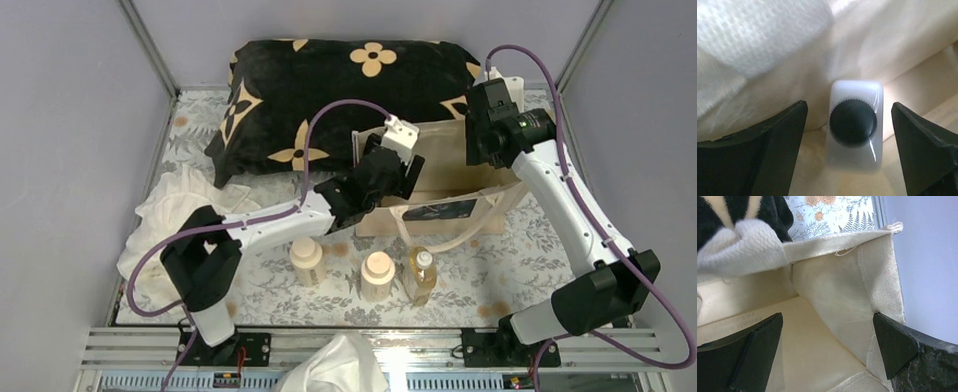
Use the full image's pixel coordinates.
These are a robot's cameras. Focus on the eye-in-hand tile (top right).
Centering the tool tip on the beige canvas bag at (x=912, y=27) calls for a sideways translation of 6.4 cm to the right.
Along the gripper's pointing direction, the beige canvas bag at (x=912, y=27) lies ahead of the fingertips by 7.7 cm.
